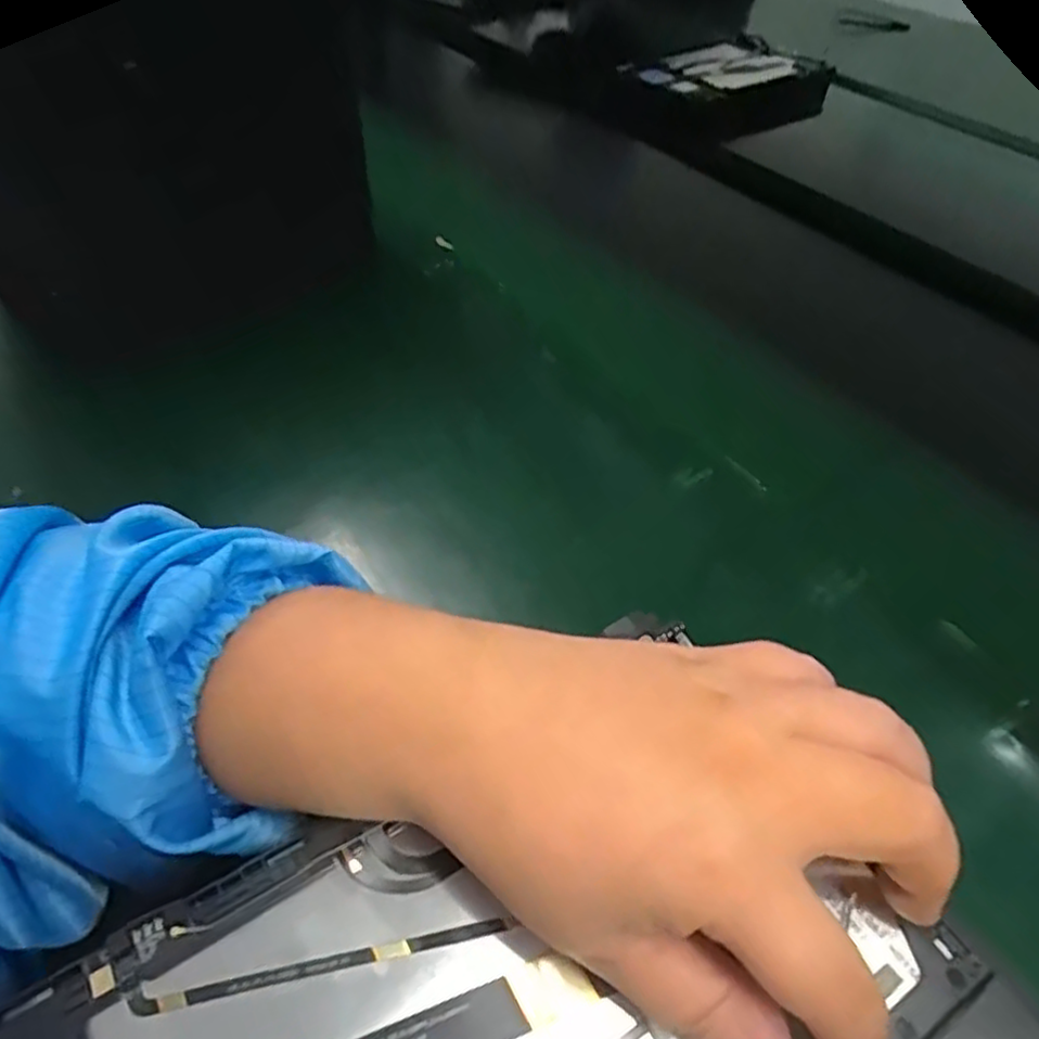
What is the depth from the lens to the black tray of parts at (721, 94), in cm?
87.2
